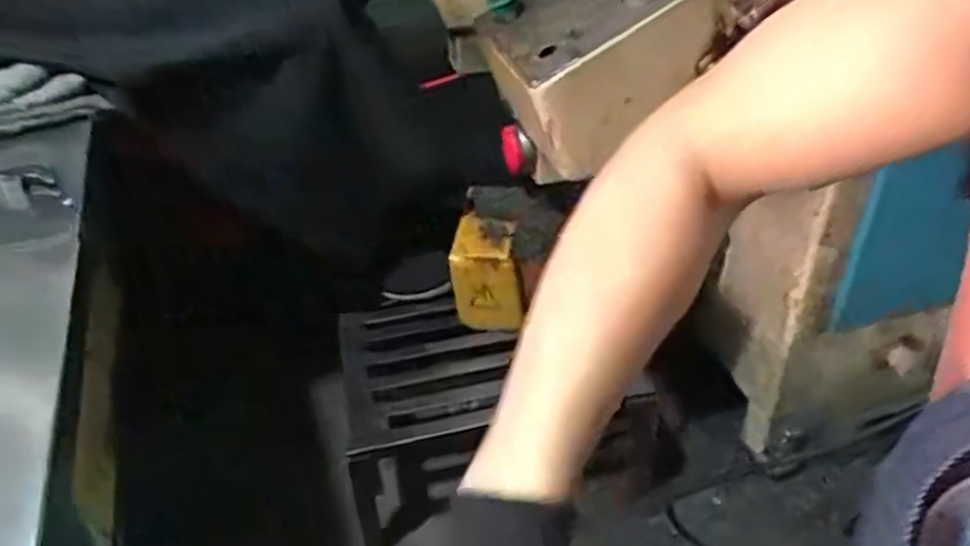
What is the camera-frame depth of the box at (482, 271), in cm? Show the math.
Edges: (471, 211), (496, 330)
Actual size across the line of sight: about 20.2 cm
Size in the image = sqrt((496 - 471)^2 + (330 - 211)^2) = 122 px
Focal length: about 750 px
Depth = focal length * actual size / size in the image = 750 * 20.2 / 122 = 124.2 cm
